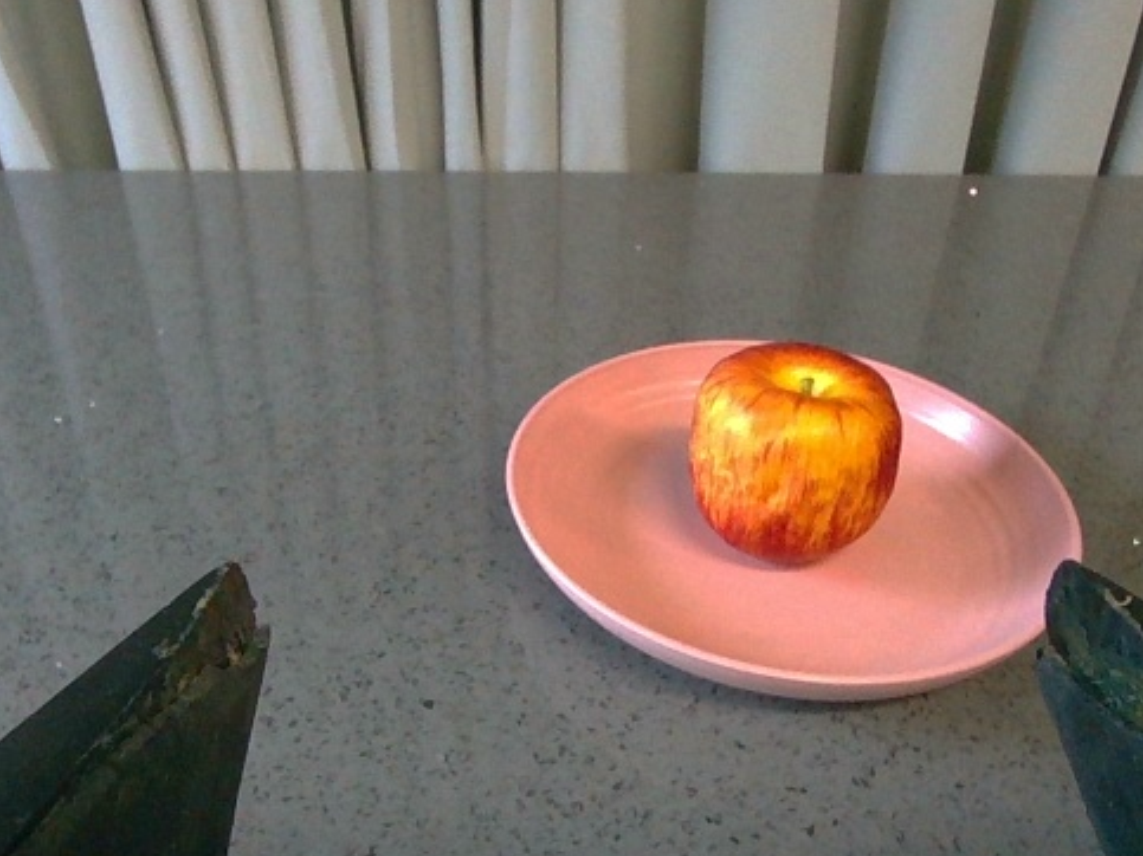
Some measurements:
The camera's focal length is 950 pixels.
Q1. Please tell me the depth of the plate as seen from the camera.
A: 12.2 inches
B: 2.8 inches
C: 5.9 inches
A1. A

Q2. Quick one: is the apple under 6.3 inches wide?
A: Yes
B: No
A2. A

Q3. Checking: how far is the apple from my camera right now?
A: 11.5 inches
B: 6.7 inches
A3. A

